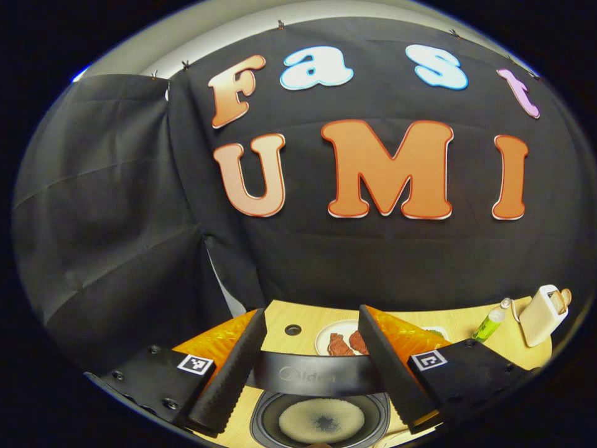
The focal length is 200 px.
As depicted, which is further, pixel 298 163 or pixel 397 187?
pixel 298 163

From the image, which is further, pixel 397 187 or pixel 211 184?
pixel 211 184

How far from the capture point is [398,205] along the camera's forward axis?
0.508 metres

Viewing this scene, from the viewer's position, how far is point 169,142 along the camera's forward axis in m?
0.727

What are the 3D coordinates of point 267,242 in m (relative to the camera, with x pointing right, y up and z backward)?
(-0.120, -0.083, -0.761)

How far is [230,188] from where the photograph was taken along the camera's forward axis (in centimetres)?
74.3

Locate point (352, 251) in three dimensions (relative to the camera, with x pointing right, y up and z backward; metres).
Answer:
(0.175, -0.099, -0.617)

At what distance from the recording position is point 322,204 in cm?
60.4

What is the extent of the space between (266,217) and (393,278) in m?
0.509

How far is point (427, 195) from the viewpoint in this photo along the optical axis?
46.1cm

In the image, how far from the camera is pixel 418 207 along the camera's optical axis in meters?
0.483

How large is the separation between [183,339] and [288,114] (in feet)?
3.753

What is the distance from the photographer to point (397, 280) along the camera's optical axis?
1.908 ft

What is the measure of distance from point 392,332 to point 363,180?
495 millimetres

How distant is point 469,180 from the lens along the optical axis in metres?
0.392

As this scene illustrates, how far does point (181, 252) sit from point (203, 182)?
1.207ft

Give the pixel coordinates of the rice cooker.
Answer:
[321, 410]

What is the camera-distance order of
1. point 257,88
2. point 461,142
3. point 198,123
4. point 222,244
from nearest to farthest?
point 461,142 → point 257,88 → point 198,123 → point 222,244
